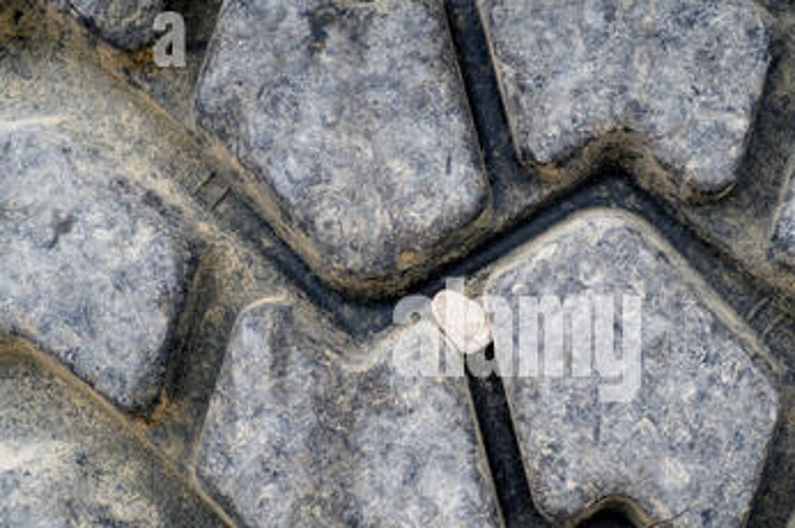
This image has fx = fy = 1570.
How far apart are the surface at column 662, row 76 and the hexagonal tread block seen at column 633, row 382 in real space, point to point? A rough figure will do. approx. 5 cm
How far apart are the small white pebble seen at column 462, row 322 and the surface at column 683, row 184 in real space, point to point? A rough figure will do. approx. 4 cm
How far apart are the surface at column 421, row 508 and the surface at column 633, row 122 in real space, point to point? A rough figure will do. approx. 7 cm
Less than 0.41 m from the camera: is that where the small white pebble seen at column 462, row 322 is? yes
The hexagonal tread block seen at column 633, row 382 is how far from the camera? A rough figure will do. approx. 25 cm
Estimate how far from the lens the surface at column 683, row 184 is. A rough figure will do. approx. 26 cm
